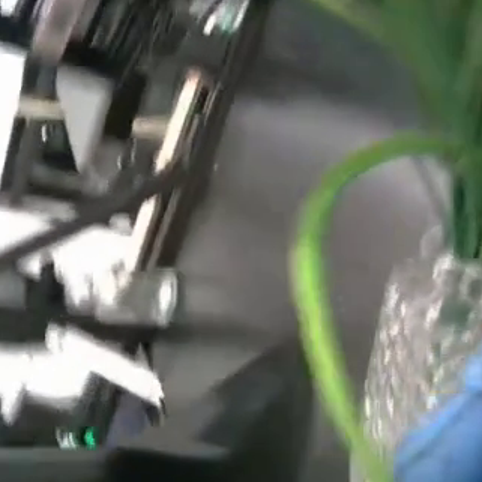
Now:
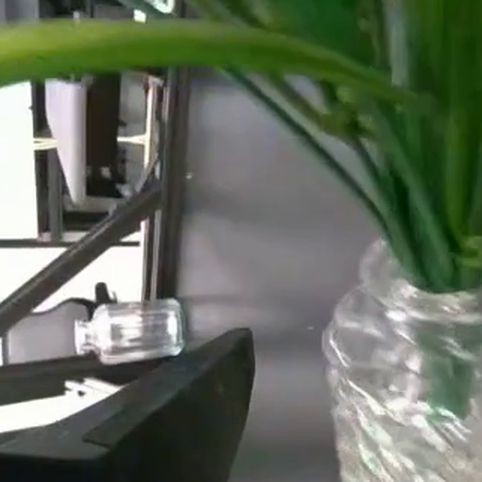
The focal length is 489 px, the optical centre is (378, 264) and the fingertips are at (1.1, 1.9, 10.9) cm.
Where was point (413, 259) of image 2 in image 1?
[456, 239]
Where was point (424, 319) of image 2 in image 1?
[453, 271]
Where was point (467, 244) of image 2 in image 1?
out of view
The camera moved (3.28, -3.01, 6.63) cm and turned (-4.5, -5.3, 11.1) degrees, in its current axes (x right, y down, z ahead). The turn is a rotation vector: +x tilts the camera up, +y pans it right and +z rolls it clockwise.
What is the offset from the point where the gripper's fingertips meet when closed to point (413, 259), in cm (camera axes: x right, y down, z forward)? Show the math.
Match in image 1: (456, 239)
Lens distortion: small
With the camera's turn undone = (456, 239) rotated by (4.5, 5.3, -11.1) degrees = (494, 180)
Shift in x = 494 - 413 = 81 px
Pixels from centre = 494 - 378 = 116 px
Depth = (focal length * move right - pixels from centre * move ahead) / shift = (489 * 3.28 - 116 * 6.63) / 81 = (1603.92 - 769.08) / 81 = 834.84 / 81 = 10.3 cm
Right of the camera = (x - centre x) * depth / focal length = (413 - 378) * 10.3 / 489 = 0.7 cm
Down from the camera = (y - centre y) * depth / focal length = (259 - 264) * 10.3 / 489 = -0.1 cm
Offset = (right, down, depth) - fingertips = (0.7, -0.1, 10.3) - (1.1, 1.9, 10.9) = (-0.4, -2.0, -0.6) cm
If I closed now, would that point be between the fingertips? no
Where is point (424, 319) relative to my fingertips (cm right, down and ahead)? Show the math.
Match in image 1: (453, 271)
Lens distortion: small
With the camera's turn undone = (453, 271) rotated by (4.5, 5.3, -11.1) degrees = (496, 213)
Shift in y = 213 - 319 = -106 px
Pixels from centre = 213 - 264 = -51 px
Depth = (focal length * move down - pixels from centre * move ahead) / shift = (489 * (-3.01) - (-51) * 6.63) / (-106) = (-1471.89 - (-338.13)) / (-106) = -1133.76 / (-106) = 10.7 cm
Right of the camera = (x - centre x) * depth / focal length = (424 - 378) * 10.7 / 489 = 1.0 cm
Down from the camera = (y - centre y) * depth / focal length = (319 - 264) * 10.7 / 489 = 1.2 cm
Offset = (right, down, depth) - fingertips = (1.0, 1.2, 10.7) - (1.1, 1.9, 10.9) = (-0.1, -0.7, -0.2) cm
If I closed now, would that point be between the fingertips? yes
